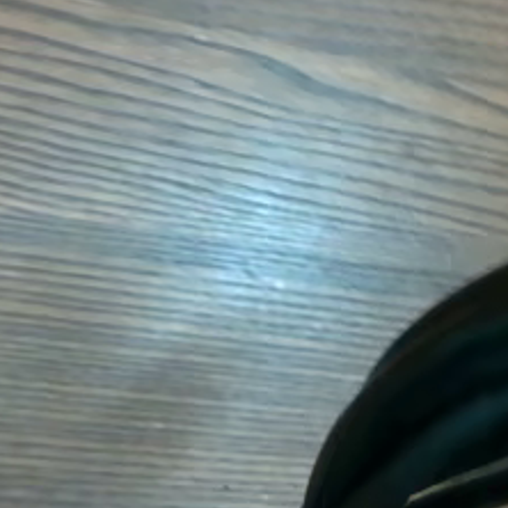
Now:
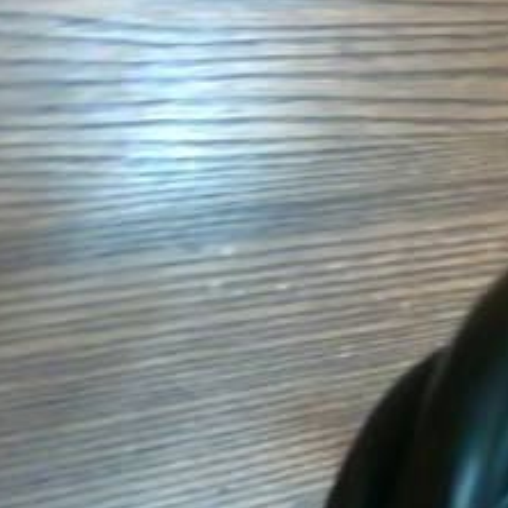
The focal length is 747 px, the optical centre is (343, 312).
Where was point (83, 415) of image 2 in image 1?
[128, 386]
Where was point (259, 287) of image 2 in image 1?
[297, 320]
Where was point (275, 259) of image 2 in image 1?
[316, 302]
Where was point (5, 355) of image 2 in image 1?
[83, 319]
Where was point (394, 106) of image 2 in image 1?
[441, 205]
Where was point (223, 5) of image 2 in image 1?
[320, 99]
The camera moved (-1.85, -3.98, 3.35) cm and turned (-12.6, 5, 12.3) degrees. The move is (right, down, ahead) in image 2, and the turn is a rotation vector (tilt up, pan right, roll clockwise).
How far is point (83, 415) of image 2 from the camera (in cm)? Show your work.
Same point in image 1: (128, 386)
Lens distortion: small
Corrected for the turn = (128, 386) rotated by (12.6, -5, -12.3) degrees = (60, 275)
Disparity in y = 275 - 415 = -140 px
Pixels from centre = 275 - 312 = -37 px
Depth = (focal length · move down - pixels from centre · move ahead) / disparity = (747 · (-3.98) - (-37) · 3.35) / (-140) = (-2973.06 - (-123.95)) / (-140) = -2849.11 / (-140) = 20.4 cm
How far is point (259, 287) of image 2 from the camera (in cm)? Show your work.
Same point in image 1: (297, 320)
Lens distortion: small
Corrected for the turn = (297, 320) rotated by (12.6, -5, -12.3) degrees = (215, 171)
Disparity in y = 171 - 287 = -116 px
Pixels from centre = 171 - 312 = -141 px
Depth = (focal length · move down - pixels from centre · move ahead) / disparity = (747 · (-3.98) - (-141) · 3.35) / (-116) = (-2973.06 - (-472.35)) / (-116) = -2500.71 / (-116) = 21.6 cm
